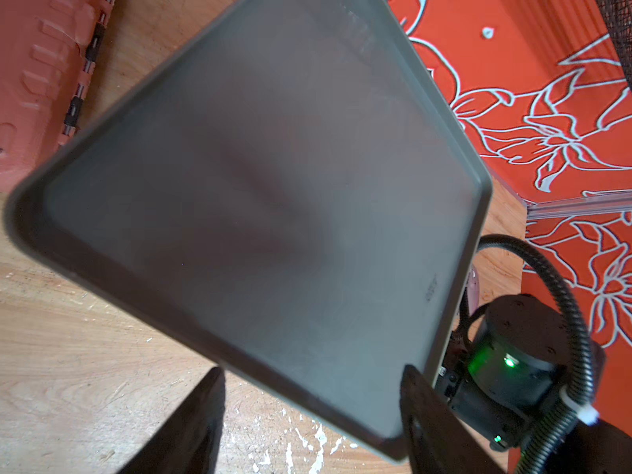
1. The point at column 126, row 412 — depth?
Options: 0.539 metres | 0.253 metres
0.253 metres
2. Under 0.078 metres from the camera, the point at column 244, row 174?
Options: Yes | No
No
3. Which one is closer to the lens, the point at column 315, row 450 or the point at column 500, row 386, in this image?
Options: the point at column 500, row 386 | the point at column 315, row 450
the point at column 500, row 386
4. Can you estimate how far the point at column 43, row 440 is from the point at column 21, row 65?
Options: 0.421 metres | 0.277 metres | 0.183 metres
0.277 metres
